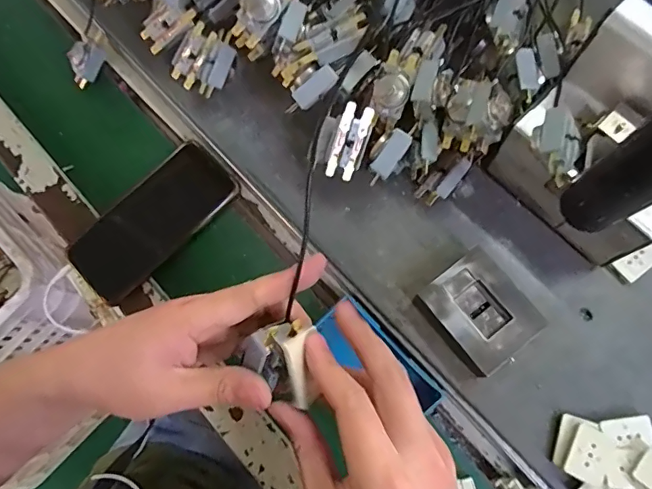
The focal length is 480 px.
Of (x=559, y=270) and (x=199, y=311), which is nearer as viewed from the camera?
(x=199, y=311)

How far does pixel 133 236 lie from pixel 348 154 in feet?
0.697

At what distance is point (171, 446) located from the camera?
51.8cm

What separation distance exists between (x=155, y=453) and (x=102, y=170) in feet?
0.985

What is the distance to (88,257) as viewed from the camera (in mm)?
432

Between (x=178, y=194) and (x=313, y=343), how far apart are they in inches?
10.03

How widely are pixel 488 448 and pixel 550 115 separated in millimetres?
263

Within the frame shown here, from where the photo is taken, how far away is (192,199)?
1.471 ft

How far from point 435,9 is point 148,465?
51.3 cm

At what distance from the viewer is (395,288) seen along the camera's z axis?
1.316 ft

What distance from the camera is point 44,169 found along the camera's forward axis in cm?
47.3

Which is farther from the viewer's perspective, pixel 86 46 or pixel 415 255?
pixel 86 46

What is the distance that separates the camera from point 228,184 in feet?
1.476

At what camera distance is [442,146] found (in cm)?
38.7

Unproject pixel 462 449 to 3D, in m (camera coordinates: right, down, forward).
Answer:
(0.116, 0.175, 0.407)

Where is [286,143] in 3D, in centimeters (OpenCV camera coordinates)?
(-3.6, -9.3, 44.1)

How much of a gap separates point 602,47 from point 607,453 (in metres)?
0.285

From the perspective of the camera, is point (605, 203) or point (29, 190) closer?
point (605, 203)

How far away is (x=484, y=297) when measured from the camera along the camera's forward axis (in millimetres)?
379

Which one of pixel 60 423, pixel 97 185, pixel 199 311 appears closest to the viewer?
pixel 199 311

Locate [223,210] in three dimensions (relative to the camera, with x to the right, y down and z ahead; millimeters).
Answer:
(-97, -32, 453)

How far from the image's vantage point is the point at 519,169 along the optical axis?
0.385m

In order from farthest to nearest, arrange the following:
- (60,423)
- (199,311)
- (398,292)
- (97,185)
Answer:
(97,185) → (398,292) → (60,423) → (199,311)
